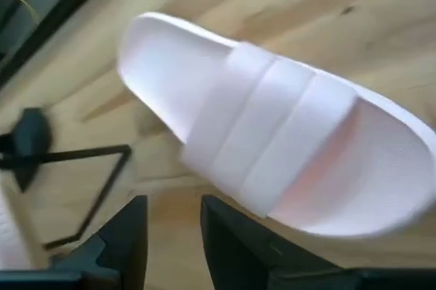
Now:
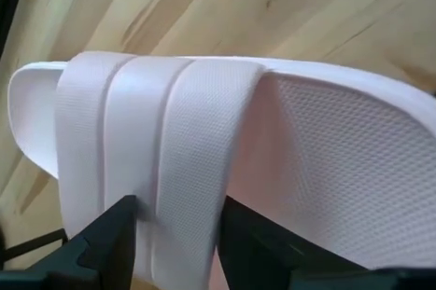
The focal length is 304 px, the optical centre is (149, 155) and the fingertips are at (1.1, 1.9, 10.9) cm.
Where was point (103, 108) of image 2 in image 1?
[251, 93]
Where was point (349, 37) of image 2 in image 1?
[411, 87]
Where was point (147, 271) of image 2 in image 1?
[241, 183]
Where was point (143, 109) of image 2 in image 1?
[280, 100]
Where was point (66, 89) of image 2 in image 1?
[230, 70]
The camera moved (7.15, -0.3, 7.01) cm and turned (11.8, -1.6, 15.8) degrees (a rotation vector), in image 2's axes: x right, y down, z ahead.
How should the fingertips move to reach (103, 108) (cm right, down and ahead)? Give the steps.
Same point in image 1: (251, 93)
Lens distortion: small
Without the rotation = (251, 93) rotated by (-11.8, 1.6, -15.8) degrees = (245, 130)
Disparity in x = 245 − 103 = 142 px
Pixels from centre = 245 − 149 = 96 px
Depth = (focal length × move right − pixels from centre × move ahead) ÷ disparity = (304 × 7.15 − 96 × 7.01) ÷ 142 = (2173.6 − 672.96) ÷ 142 = 1500.64 ÷ 142 = 10.6 cm
Right of the camera = (x − centre x) × depth ÷ focal length = (103 − 149) × 10.6 ÷ 304 = -1.6 cm
Down from the camera = (y − centre y) × depth ÷ focal length = (108 − 155) × 10.6 ÷ 304 = -1.6 cm
Offset = (right, down, depth) − fingertips = (-1.6, -1.6, 10.6) − (1.1, 1.9, 10.9) = (-2.7, -3.5, -0.3) cm
Is that point where the fingertips would close? no
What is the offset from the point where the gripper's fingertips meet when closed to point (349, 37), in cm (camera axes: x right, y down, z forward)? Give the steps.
Same point in image 1: (411, 87)
Lens distortion: small
Without the rotation = (411, 87) rotated by (-11.8, 1.6, -15.8) degrees = (394, 81)
Disparity in x = 394 − 349 = 45 px
Pixels from centre = 394 − 149 = 245 px
Depth = (focal length × move right − pixels from centre × move ahead) ÷ disparity = (304 × 7.15 − 245 × 7.01) ÷ 45 = (2173.6 − 1717.45) ÷ 45 = 456.15 ÷ 45 = 10.1 cm
Right of the camera = (x − centre x) × depth ÷ focal length = (349 − 149) × 10.1 ÷ 304 = 6.6 cm
Down from the camera = (y − centre y) × depth ÷ focal length = (37 − 155) × 10.1 ÷ 304 = -3.9 cm
Offset = (right, down, depth) − fingertips = (6.6, -3.9, 10.1) − (1.1, 1.9, 10.9) = (5.5, -5.8, -0.8) cm
Is that point where the fingertips would close? no
